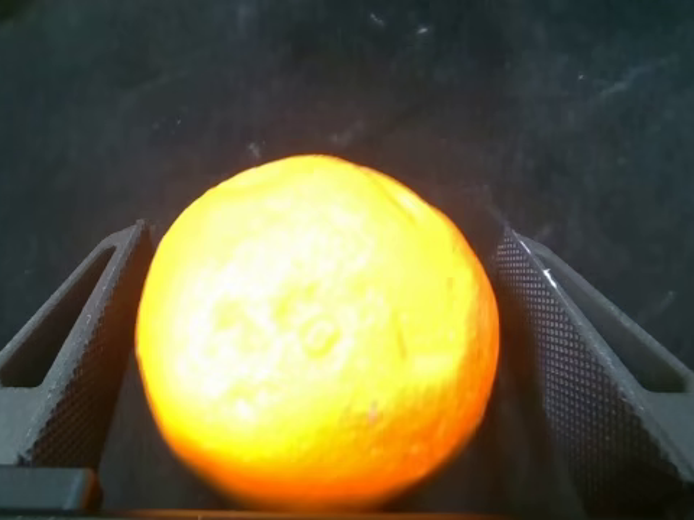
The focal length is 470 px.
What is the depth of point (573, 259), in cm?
13.4
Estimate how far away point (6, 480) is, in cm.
6.2
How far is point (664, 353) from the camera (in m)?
0.08
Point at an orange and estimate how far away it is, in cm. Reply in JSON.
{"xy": [317, 331], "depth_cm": 7.0}
